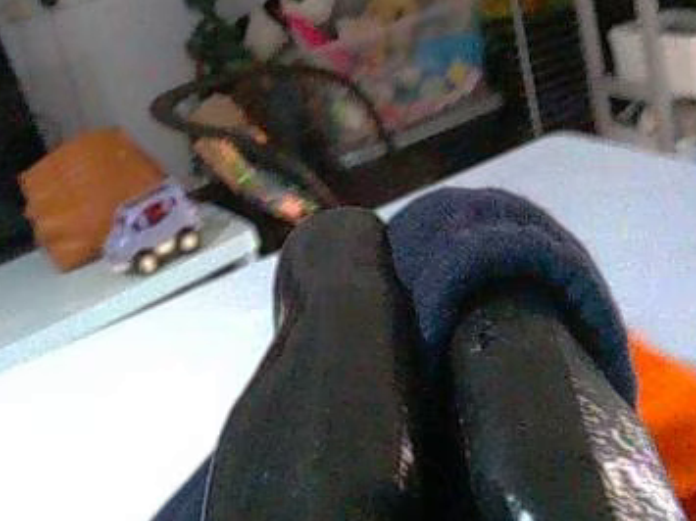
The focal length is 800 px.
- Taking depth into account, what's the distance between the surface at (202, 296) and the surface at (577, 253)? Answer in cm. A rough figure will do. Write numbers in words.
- sixty-six centimetres
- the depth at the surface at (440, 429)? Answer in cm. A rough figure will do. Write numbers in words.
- seven centimetres
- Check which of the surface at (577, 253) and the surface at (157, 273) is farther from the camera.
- the surface at (157, 273)
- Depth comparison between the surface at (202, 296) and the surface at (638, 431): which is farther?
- the surface at (202, 296)
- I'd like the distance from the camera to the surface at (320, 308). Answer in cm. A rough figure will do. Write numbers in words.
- seven centimetres
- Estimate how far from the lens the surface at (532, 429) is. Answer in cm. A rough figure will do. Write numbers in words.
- six centimetres
